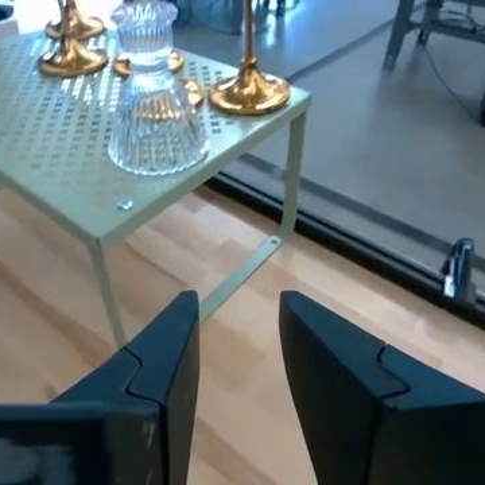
| wrist-cam vertical offset from the gripper's centerline to the shiny gold candle stick holder at (72, 59) | up: 7 cm |
| the shiny gold candle stick holder at (72, 59) offset from gripper (L/R) | left: 14 cm |
| TCP to the shiny gold candle stick holder at (72, 59) along tool axis | 34 cm |
